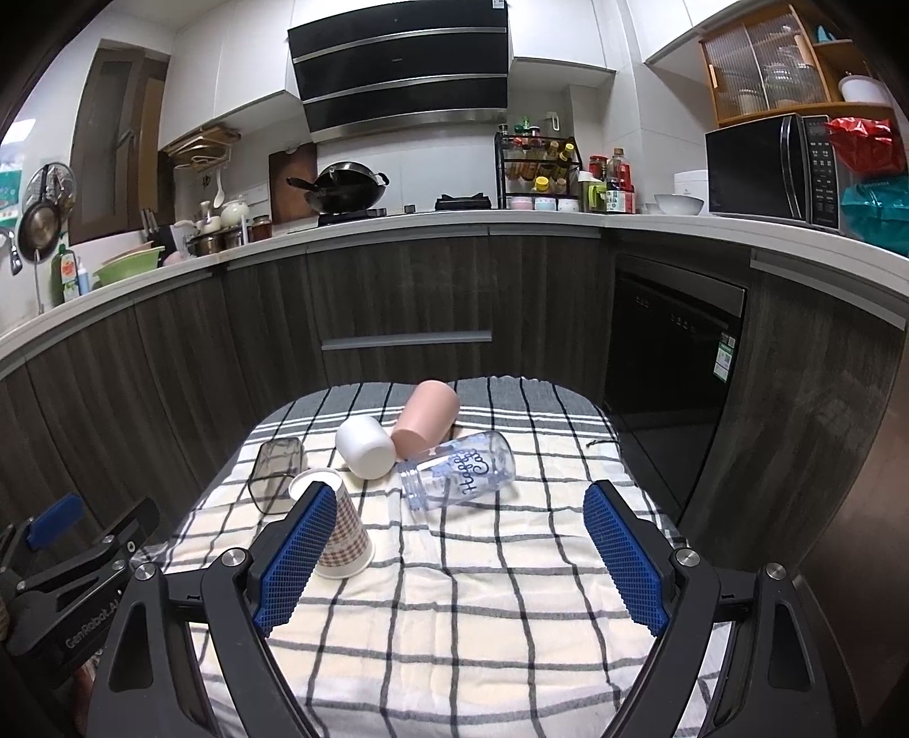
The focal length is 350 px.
### Pulling a string tight with the white cup at (364, 444) as the anchor and the dishwasher as the far end, which way does it stretch in the image, right or left?
right

### Which image half, right or left, should the arm drop a lid in so it shares a side with the dishwasher?
right

### Which has less clearance from the photo's bottom edge, the white cup at (364, 444) or the dishwasher?
the white cup

